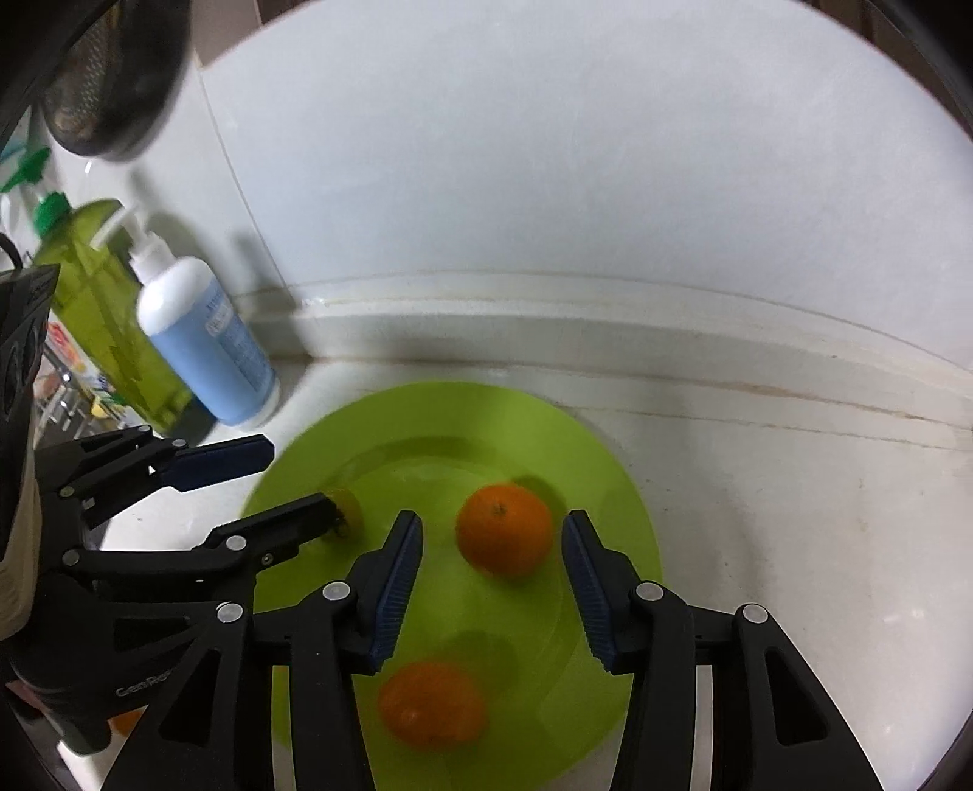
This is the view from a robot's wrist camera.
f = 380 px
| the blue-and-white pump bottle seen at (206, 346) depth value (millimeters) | 177 |
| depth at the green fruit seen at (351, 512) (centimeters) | 16.9 |
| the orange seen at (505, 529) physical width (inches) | 1.6 |
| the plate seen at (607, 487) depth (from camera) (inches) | 6.6 |
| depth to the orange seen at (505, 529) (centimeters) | 14.3 |
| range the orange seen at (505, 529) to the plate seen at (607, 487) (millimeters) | 56 |
